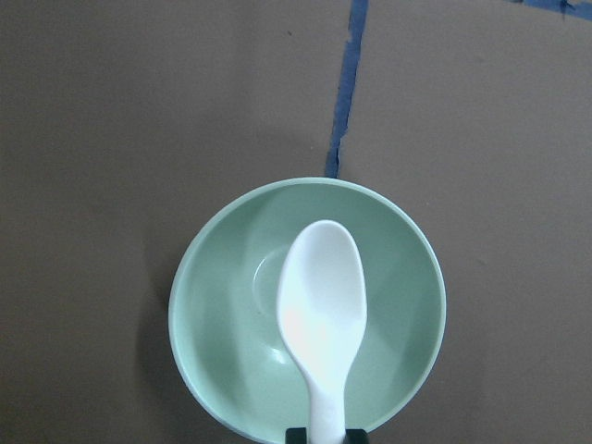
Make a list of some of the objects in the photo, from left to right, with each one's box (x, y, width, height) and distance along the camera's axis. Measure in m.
1. light green bowl: [169, 178, 277, 265], 0.236 m
2. blue tape: [325, 0, 43, 179], 0.251 m

